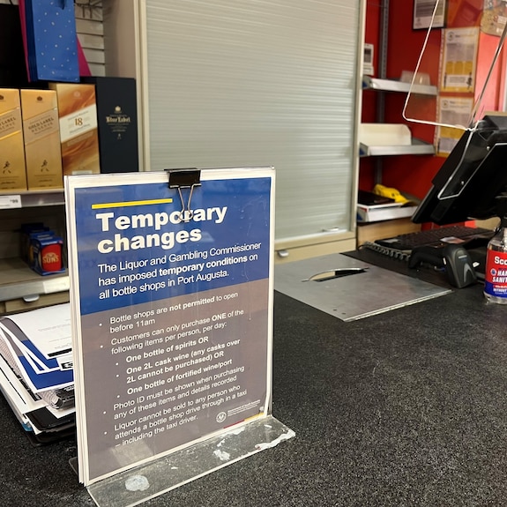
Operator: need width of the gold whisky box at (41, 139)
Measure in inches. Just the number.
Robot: 3.9
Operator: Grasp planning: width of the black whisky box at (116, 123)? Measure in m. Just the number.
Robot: 0.112
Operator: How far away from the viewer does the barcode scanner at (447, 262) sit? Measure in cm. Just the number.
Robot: 175.0
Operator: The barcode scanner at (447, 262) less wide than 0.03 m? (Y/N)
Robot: N.
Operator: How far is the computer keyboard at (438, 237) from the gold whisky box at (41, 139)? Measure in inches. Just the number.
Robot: 43.4
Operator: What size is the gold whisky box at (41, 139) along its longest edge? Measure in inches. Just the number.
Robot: 10.5
